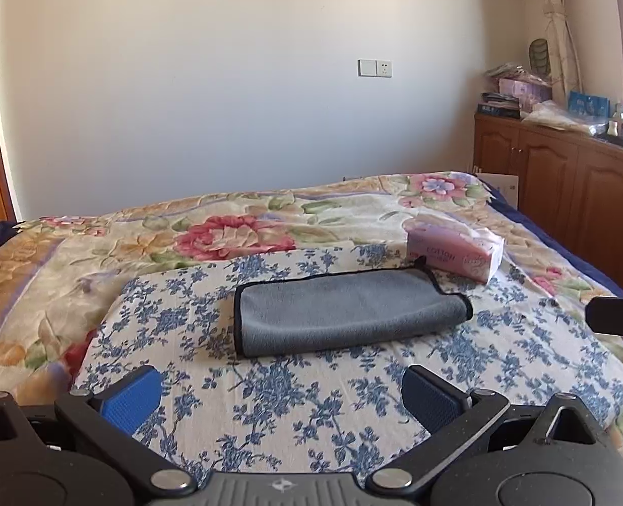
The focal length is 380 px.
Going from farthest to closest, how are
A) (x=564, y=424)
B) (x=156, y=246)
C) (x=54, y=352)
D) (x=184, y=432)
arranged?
(x=156, y=246)
(x=54, y=352)
(x=184, y=432)
(x=564, y=424)

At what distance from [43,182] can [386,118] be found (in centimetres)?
184.5

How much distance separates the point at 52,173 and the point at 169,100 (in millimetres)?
742

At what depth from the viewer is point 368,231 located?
0.850 m

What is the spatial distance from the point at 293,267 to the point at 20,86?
1860 mm

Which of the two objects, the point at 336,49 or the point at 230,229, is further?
the point at 336,49

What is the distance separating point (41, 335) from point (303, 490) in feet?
2.035

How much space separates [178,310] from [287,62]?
1.512 meters

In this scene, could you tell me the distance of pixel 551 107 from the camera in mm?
1421

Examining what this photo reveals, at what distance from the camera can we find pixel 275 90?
1695 millimetres

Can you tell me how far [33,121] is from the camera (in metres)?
1.464

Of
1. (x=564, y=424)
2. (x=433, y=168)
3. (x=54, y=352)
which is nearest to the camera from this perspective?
(x=564, y=424)

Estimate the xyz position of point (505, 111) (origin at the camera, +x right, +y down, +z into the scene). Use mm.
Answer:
(993, -733, 1637)

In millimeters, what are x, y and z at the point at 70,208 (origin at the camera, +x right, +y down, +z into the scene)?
(-1272, -260, 1696)

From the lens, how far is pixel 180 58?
1540 mm

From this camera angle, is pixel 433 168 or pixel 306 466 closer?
pixel 306 466

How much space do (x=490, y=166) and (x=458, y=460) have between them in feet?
6.819

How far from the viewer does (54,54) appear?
1356 mm

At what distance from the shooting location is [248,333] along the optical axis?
1.379 ft

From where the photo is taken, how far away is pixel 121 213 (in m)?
1.023

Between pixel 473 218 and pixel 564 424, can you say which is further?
pixel 473 218

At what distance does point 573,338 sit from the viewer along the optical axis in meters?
0.425

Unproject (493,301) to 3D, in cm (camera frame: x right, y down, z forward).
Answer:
(28.2, 6.9, 52.8)
